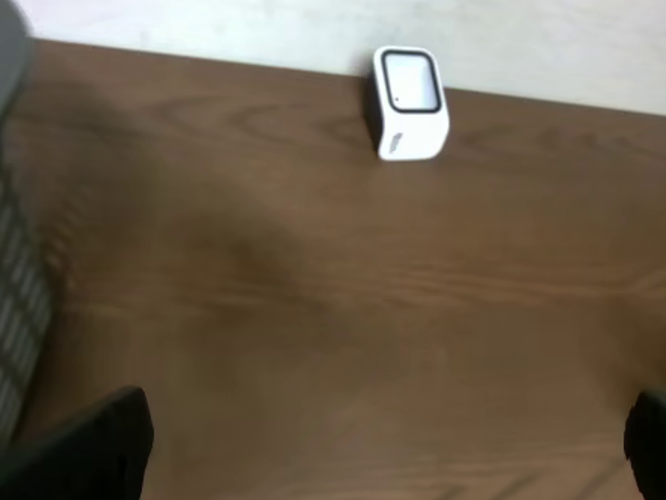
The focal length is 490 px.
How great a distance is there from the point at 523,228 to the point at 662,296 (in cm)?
20.6

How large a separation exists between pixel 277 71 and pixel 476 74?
0.277 meters

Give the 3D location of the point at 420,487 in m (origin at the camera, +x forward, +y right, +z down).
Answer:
(0.432, 0.079, 0.211)

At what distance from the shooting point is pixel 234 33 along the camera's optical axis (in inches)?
23.65

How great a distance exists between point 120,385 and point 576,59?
2.253 ft

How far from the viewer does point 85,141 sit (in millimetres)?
537

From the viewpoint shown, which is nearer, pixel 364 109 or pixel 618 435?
pixel 618 435

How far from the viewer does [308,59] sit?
0.638 m

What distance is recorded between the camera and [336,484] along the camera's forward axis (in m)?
0.421

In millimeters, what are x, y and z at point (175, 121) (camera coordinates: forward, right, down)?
(573, -176, -146)

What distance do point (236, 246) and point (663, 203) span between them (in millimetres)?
620

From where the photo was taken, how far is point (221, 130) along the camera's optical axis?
0.579 metres

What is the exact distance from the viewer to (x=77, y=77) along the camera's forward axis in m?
0.574

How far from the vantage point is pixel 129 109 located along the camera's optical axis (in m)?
0.568

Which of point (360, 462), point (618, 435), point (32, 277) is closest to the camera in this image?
point (32, 277)

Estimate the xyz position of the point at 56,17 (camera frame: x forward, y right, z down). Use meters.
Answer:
(0.569, -0.304, -0.258)

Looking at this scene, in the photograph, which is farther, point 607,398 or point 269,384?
point 607,398

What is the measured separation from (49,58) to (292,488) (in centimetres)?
52.8

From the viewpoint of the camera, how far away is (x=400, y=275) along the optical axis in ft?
1.749

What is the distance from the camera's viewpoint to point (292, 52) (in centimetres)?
62.7

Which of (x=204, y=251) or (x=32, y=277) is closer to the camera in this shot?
(x=32, y=277)

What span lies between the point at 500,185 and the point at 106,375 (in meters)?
0.494

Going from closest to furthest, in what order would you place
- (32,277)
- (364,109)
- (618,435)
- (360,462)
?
(32,277)
(360,462)
(618,435)
(364,109)
